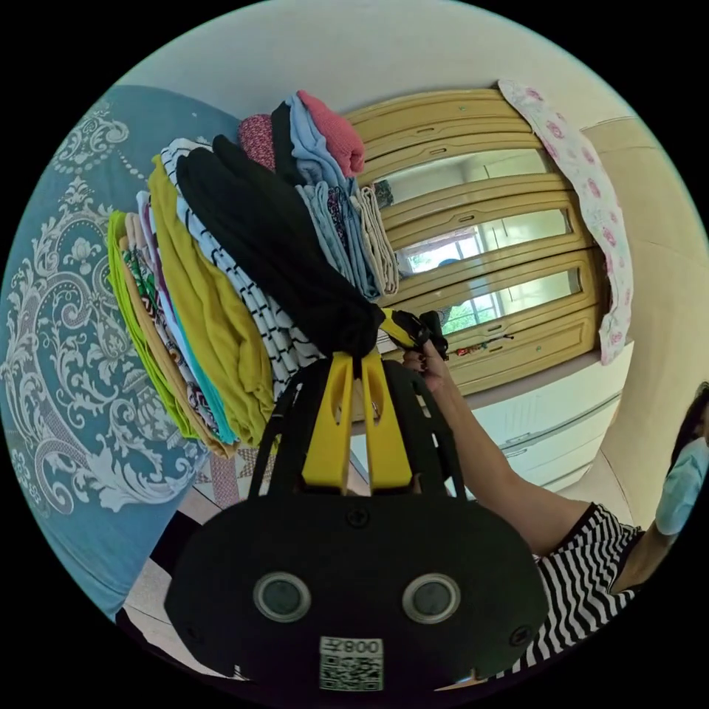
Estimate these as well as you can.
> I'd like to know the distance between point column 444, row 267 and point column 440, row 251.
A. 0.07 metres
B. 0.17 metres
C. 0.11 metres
C. 0.11 metres
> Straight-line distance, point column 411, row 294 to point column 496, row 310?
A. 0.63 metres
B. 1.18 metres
A. 0.63 metres
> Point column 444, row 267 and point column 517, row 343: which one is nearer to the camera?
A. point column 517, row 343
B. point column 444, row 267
B. point column 444, row 267
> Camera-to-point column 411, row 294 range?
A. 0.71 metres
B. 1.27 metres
B. 1.27 metres
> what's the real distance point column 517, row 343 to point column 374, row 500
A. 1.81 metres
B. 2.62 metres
A. 1.81 metres
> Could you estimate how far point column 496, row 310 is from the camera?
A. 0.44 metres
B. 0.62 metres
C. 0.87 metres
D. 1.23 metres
D. 1.23 metres
